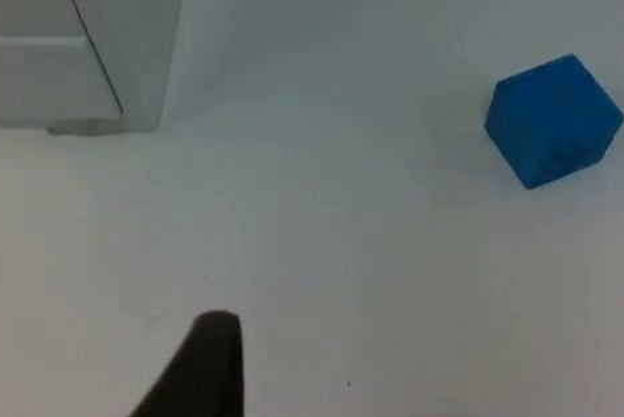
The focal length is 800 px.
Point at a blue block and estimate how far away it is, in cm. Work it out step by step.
Location: (554, 121)
Edge pixels: (495, 143), (610, 96)
Apparent size = √((610 - 495)² + (143 - 96)²) = 124 px
Real size ≈ 6.9 cm
Depth = focal length · real size / apparent size = 800 · 6.9 / 124 = 44.5 cm
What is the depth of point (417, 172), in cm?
48.8
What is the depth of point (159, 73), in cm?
52.3
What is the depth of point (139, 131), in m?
0.521
